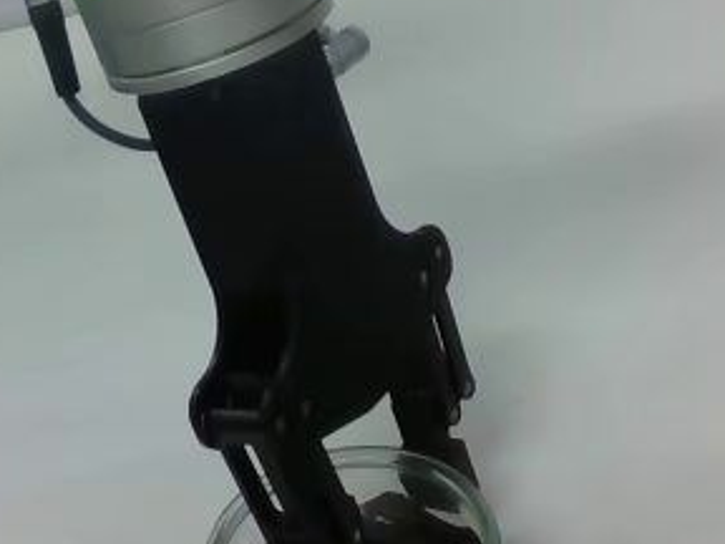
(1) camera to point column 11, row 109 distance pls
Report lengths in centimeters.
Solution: Approx. 69.1 centimeters
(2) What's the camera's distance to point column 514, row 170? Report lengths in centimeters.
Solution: Approx. 58.4 centimeters
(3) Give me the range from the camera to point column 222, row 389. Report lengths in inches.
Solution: Approx. 14.9 inches
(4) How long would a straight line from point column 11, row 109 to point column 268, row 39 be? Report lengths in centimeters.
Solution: Approx. 37.6 centimeters
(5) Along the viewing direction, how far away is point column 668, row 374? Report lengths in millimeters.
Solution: Approx. 485 millimeters
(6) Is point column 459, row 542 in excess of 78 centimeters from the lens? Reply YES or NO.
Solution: NO
